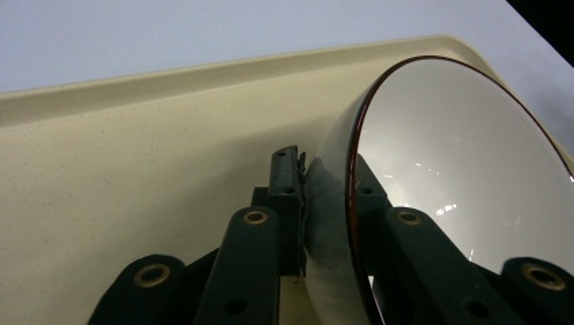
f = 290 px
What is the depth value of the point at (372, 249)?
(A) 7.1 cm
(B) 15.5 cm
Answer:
A
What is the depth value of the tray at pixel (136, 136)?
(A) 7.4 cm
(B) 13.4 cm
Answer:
B
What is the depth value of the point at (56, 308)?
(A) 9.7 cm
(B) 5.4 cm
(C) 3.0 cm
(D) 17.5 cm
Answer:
A
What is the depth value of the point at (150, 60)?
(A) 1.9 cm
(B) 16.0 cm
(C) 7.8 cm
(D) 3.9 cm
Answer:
B
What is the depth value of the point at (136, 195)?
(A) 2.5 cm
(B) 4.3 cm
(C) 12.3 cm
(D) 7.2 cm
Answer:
C
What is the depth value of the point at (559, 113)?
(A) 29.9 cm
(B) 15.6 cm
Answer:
A
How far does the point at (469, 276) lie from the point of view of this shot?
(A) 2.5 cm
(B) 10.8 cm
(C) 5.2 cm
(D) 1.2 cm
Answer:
C
